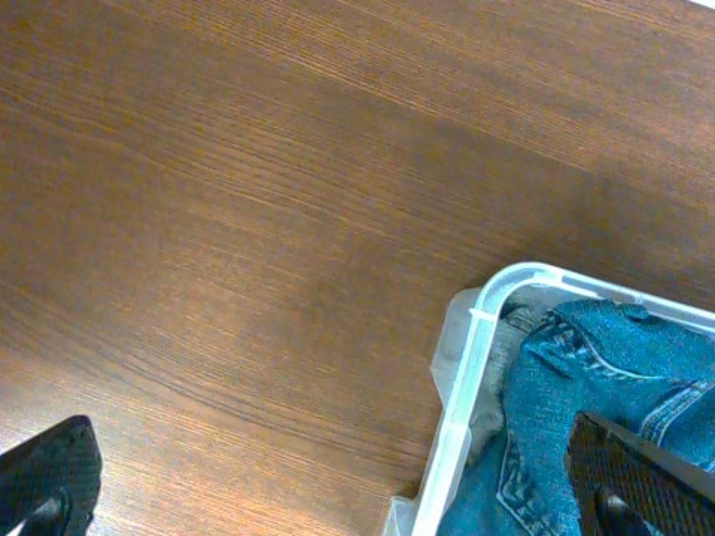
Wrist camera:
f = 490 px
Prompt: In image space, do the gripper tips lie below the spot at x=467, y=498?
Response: No

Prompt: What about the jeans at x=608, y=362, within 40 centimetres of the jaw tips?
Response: Yes

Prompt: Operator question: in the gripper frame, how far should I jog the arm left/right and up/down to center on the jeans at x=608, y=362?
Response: Right: 13.6 centimetres and down: 7.5 centimetres

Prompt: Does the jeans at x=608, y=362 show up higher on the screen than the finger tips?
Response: Yes

